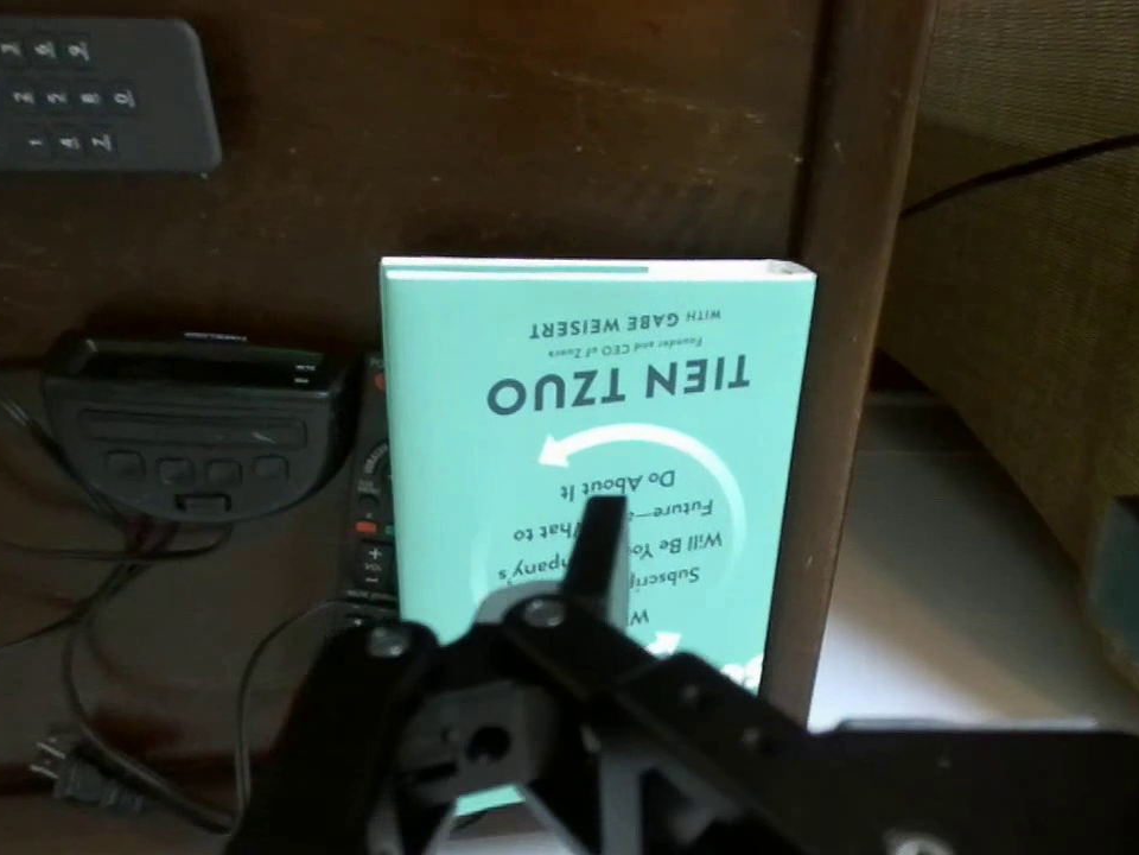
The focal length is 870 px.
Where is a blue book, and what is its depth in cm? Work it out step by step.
Pixel: (595, 378)
Edges: (389, 423), (787, 478)
Span in pixels = √((787 - 389)² + (478 - 423)²) = 402 px
True span ≈ 16.0 cm
Distance from the camera = focal length · true span / span in pixels = 870 · 16.0 / 402 = 34.6 cm
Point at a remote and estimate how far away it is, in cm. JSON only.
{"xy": [62, 93], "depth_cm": 26.7}
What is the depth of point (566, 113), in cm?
32.1
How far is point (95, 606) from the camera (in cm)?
36.1
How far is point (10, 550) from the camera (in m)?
0.347
